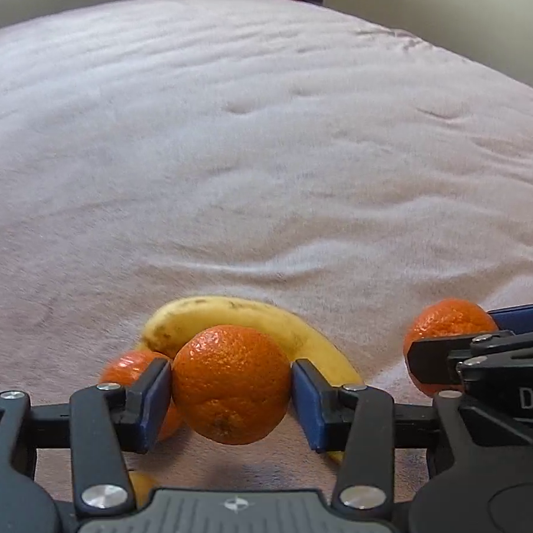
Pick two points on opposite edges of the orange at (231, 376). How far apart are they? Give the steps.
Real span ≈ 4.3 cm
Opposite edges: (231, 325), (231, 444)
Apparent span = 444 - 325 = 119 px
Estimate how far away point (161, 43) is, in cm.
77.2
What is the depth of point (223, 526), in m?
0.053
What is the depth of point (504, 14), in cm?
127.0
